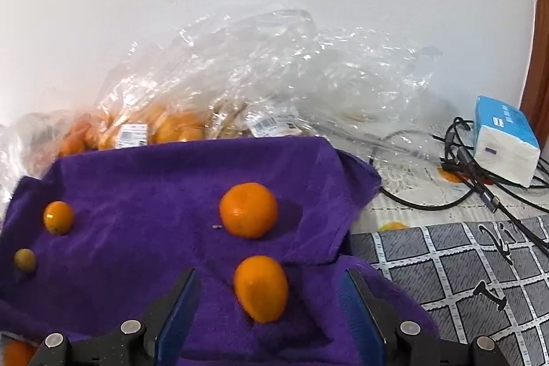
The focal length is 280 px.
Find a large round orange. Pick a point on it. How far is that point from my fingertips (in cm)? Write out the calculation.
Where the fingertips would meet: at (271, 278), depth ~ 12.9 cm
Large round orange: at (247, 207), depth ~ 19.1 cm
Ahead = object depth - fingertip depth = 19.1 - 12.9 = 6.2 cm
Right of the fingertips ~ -1.6 cm
Down from the fingertips ~ -3.3 cm
Total distance = sqrt(ahead**2 + right**2 + down**2) = sqrt(6.2**2 + (-1.6)**2 + (-3.3)**2) = 7.2 cm
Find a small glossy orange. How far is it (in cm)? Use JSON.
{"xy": [58, 218], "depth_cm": 20.9}
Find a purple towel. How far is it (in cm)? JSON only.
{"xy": [145, 207], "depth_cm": 24.2}
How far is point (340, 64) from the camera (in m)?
0.275
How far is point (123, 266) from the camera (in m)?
0.193
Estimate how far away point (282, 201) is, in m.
0.237
